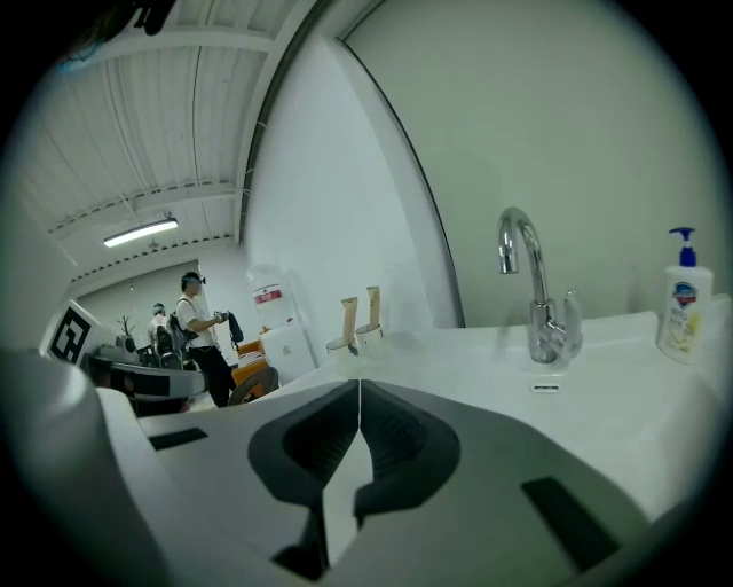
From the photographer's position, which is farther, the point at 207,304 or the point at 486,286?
the point at 207,304

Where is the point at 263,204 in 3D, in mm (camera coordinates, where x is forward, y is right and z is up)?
(1420, -955, 870)

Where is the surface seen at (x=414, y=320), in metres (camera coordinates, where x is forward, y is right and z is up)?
(0.491, 0.147, -0.073)

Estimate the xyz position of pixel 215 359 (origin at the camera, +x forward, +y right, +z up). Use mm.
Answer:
(1329, -1437, -624)

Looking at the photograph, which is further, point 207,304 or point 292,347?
point 207,304

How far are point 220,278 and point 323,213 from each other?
3.686m

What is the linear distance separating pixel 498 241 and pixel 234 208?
3.244m

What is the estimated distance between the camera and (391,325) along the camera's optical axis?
568mm

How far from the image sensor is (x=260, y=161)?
1.334 m

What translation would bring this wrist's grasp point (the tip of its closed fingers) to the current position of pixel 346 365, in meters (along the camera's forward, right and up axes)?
(0.302, -0.035, -0.119)

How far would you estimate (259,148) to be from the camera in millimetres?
1332

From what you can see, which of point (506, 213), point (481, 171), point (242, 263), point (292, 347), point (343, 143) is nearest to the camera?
point (506, 213)

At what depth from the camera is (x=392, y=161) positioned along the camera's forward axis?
437 millimetres

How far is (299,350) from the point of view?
1.146 m

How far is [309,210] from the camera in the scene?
2.592ft

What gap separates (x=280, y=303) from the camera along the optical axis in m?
1.155

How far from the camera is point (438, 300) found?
0.471m

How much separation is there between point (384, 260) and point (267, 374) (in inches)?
35.70

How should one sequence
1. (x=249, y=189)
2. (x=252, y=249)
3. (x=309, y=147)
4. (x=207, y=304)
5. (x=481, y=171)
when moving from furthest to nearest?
(x=207, y=304)
(x=252, y=249)
(x=249, y=189)
(x=309, y=147)
(x=481, y=171)

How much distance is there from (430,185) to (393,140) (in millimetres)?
200

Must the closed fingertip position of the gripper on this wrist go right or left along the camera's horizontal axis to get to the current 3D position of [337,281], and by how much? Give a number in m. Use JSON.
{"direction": "left", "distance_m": 0.109}

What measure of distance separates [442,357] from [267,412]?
0.403 meters

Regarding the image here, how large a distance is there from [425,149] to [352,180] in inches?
10.73

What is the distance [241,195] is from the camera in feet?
6.439

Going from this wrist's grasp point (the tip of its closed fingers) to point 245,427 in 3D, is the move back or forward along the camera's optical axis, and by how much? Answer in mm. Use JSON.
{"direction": "back", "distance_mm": 60}

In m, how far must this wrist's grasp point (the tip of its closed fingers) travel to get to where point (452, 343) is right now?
0.367

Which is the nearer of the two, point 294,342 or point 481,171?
point 481,171
